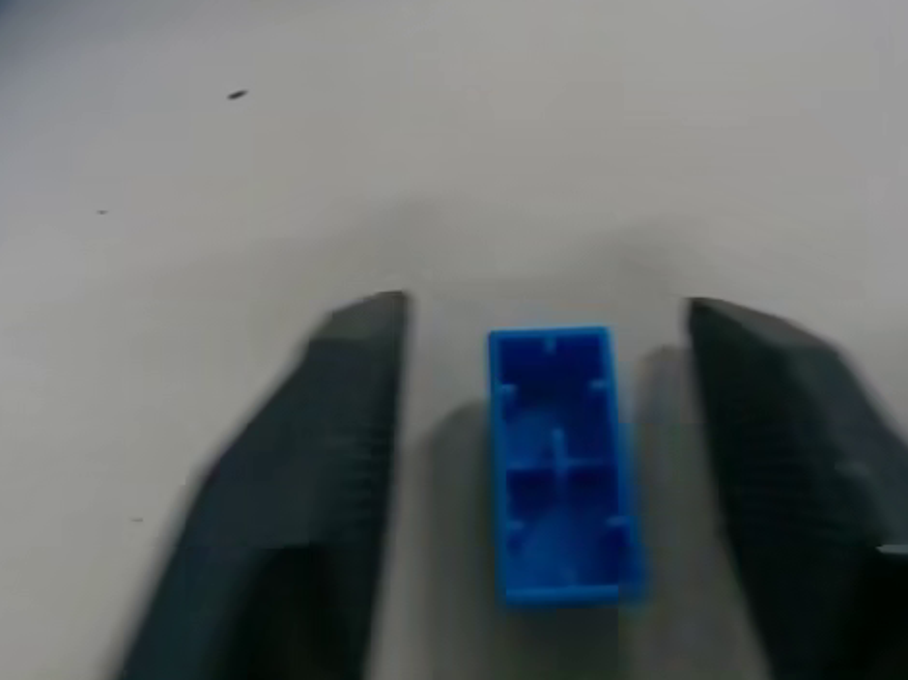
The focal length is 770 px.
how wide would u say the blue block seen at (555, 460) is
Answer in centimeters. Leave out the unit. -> 1.6
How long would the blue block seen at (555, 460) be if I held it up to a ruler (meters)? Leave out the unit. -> 0.032
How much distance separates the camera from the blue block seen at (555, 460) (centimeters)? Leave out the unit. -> 9.5
